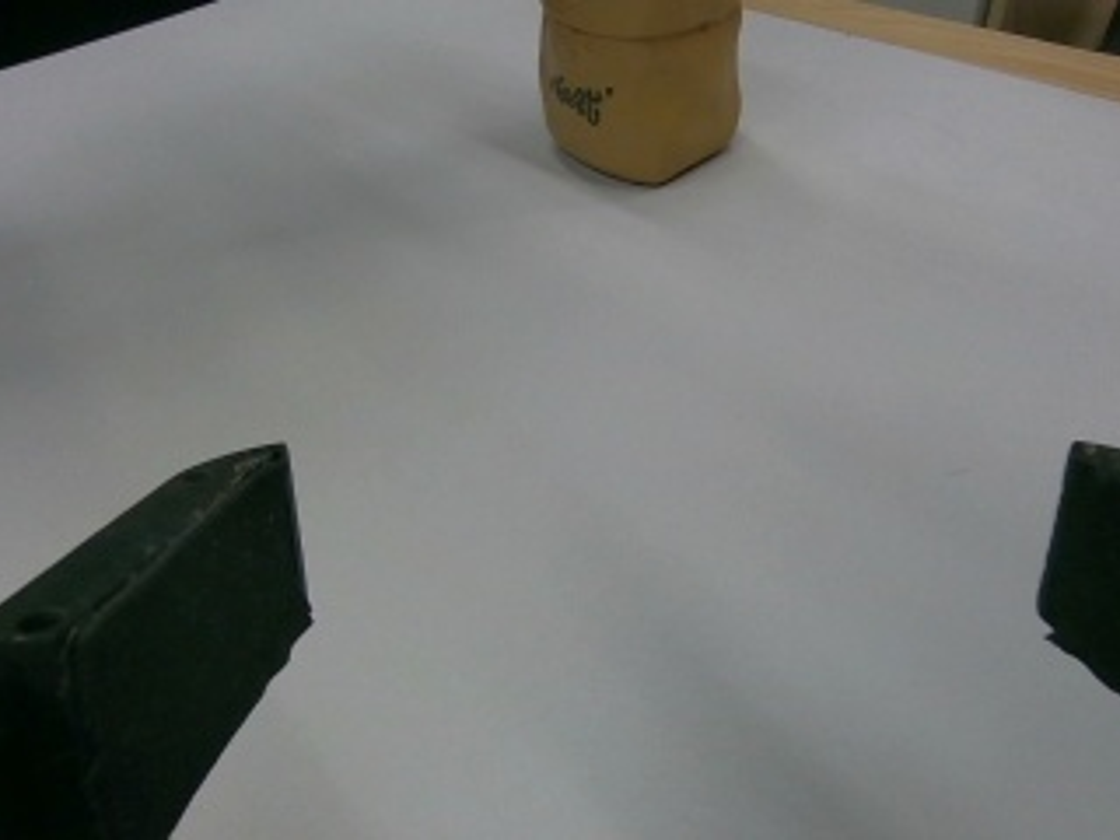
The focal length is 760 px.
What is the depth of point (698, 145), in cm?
30.1
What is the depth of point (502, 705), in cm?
16.2
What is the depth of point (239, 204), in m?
0.329
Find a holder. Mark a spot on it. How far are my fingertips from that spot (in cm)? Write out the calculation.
Where the fingertips would meet: at (660, 463), depth ≈ 11.2 cm
Holder: at (642, 82), depth ≈ 27.5 cm
Ahead = object depth - fingertip depth = 27.5 - 11.2 = 16.3 cm
Right of the fingertips ≈ 0.6 cm
Down from the fingertips ≈ -12.9 cm
Straight-line distance = √(ahead² + right² + down²) = √(16.3² + 0.6² + (-12.9)²) = 20.8 cm
